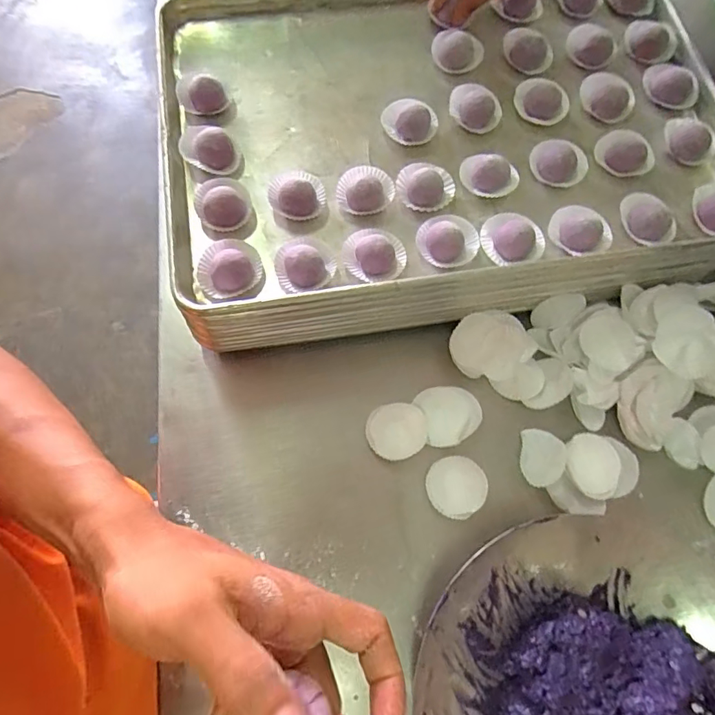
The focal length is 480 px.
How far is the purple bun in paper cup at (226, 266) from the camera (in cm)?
45.6
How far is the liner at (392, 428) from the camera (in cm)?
49.9
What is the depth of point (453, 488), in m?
0.485
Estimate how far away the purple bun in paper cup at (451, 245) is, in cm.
47.4
